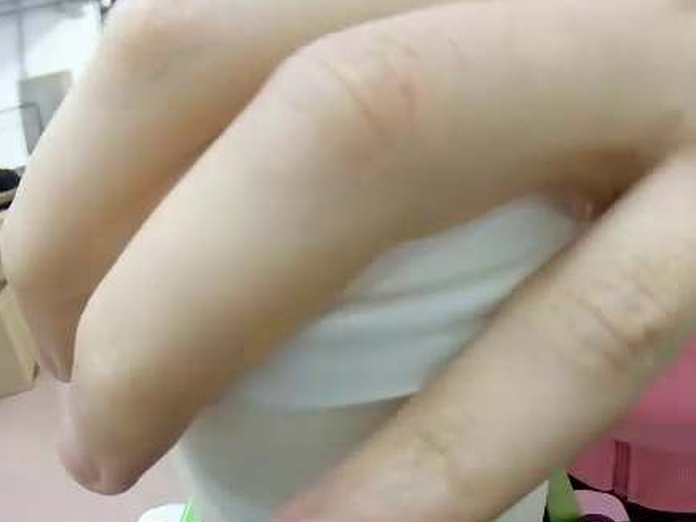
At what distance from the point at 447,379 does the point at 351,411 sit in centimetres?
1.5

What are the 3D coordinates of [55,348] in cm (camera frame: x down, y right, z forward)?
(1.3, -4.6, 8.2)

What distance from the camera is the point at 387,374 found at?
2.84 inches

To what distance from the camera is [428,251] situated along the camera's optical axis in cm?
6.7

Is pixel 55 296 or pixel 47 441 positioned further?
pixel 47 441

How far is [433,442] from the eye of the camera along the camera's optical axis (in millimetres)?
64

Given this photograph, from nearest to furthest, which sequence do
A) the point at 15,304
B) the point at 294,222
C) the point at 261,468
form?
the point at 294,222 < the point at 261,468 < the point at 15,304

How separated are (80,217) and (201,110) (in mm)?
22

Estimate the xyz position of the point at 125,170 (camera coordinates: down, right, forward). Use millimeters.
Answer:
(-12, -29, 73)

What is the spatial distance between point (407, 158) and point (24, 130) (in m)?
6.44

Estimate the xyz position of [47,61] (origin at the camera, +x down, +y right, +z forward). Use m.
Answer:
(-2.160, -3.163, 5.354)

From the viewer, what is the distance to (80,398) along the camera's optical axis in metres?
0.07

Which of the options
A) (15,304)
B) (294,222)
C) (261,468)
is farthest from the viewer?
(15,304)

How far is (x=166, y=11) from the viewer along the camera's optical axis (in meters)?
0.07

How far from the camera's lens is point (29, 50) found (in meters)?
5.22

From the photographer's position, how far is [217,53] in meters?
0.07

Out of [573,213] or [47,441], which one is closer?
[573,213]

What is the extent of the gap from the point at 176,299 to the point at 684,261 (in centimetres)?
5.8

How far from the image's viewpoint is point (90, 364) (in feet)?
0.22

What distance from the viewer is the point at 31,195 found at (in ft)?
0.24

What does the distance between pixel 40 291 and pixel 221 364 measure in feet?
0.11

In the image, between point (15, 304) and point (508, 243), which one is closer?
point (508, 243)

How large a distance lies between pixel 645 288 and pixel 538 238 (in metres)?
0.01
